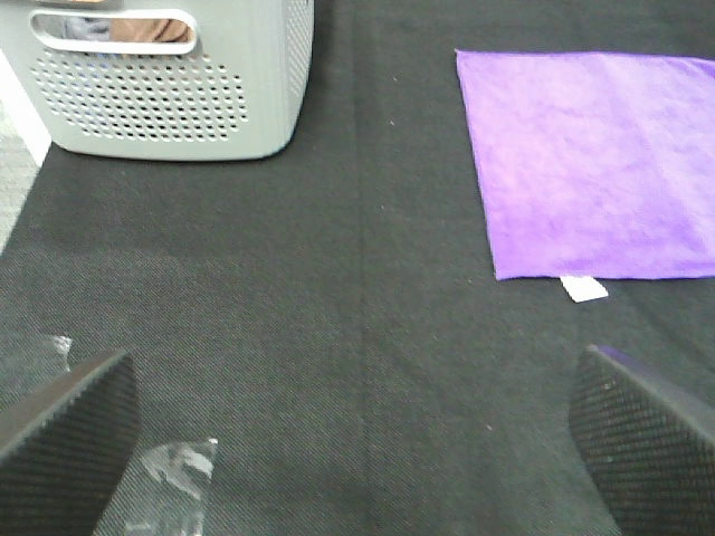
the depth at the tag at x=584, y=289? I need it in m. 0.35
Is the tag at x=584, y=289 to the gripper's left or to its right? right
Estimate how much forward motion is left before the fingertips draw level with the purple cloth at x=594, y=142. I need it in m. 0.33
Is the purple cloth at x=594, y=142 right of the gripper or left of it? right
